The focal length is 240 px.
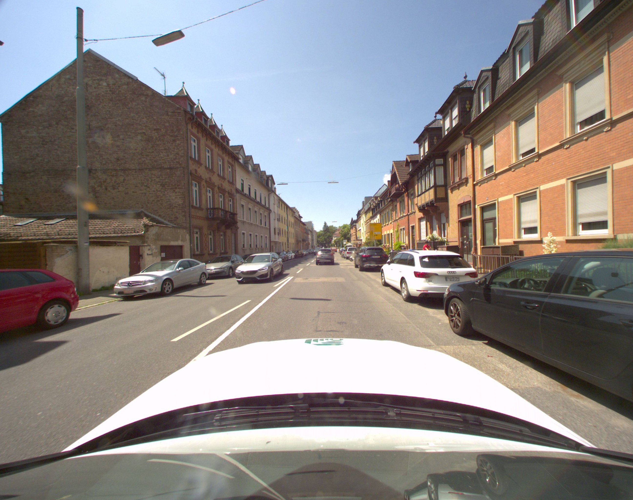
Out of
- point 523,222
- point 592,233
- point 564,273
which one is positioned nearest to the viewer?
point 564,273

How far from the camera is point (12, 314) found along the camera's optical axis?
15.0ft

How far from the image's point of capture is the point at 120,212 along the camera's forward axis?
17.3 meters

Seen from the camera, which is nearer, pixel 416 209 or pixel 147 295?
pixel 147 295

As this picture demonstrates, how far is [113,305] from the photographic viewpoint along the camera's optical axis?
8.49m

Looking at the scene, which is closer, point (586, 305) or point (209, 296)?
point (586, 305)

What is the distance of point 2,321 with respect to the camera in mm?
4426

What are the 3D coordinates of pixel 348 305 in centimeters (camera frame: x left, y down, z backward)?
(-75, 156, -654)

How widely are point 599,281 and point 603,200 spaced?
7558 mm

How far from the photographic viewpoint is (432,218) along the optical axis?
64.3 ft

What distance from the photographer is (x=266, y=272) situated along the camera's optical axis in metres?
11.9

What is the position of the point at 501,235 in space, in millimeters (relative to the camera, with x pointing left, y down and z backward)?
(-8649, -625, -11318)

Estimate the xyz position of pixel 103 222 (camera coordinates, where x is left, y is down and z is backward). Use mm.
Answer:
(14864, -1795, -16203)

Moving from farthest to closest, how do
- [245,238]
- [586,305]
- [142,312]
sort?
1. [245,238]
2. [142,312]
3. [586,305]

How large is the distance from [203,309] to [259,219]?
2894cm

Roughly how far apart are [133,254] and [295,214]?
58753mm

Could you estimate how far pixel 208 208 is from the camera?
68.6 feet

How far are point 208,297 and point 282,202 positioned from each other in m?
43.8

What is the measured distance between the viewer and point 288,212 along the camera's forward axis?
57751 mm

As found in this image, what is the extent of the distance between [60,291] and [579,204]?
1500 cm

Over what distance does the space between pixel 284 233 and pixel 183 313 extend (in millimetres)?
46079

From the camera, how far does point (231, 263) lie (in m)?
15.5

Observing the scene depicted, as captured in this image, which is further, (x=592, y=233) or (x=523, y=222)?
(x=523, y=222)
